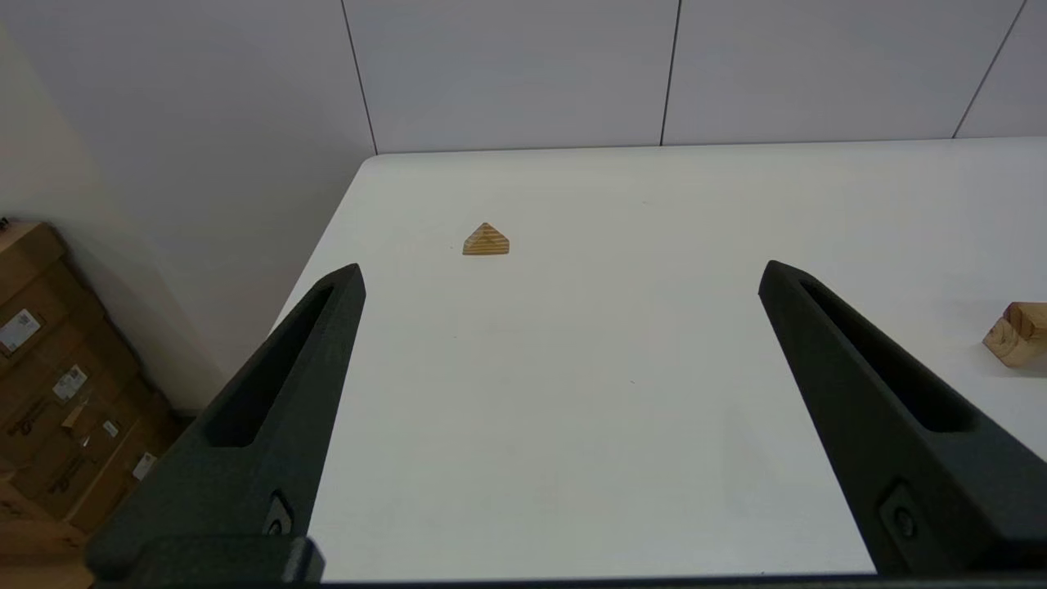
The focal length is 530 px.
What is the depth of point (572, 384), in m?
0.41
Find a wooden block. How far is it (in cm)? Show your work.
Pixel: (485, 244)
Opposite edges: (466, 238), (507, 238)
Span in pixels = 507 - 466 = 41 px
Real span ≈ 4.3 cm
Depth = focal length · real span / span in pixels = 530 · 4.3 / 41 = 55.6 cm
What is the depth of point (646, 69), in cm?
66.3
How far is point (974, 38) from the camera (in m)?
0.64
